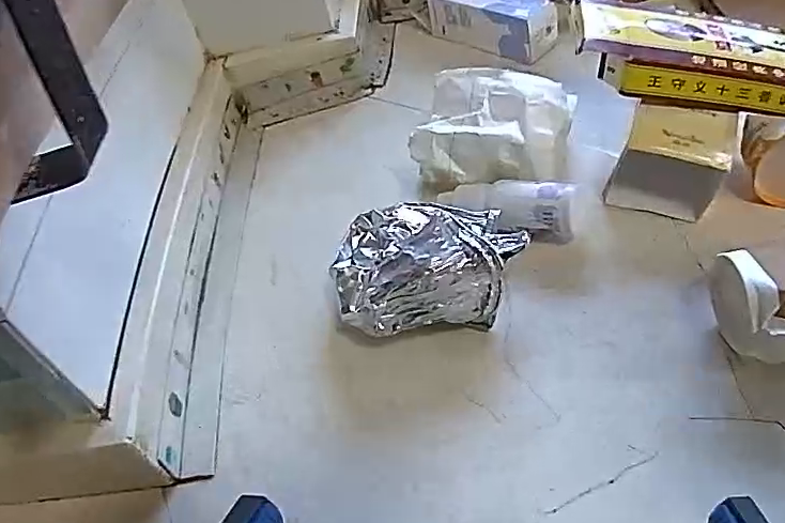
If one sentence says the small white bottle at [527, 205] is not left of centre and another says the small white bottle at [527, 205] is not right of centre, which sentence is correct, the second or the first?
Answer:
The first
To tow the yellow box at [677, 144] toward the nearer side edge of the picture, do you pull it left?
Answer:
No
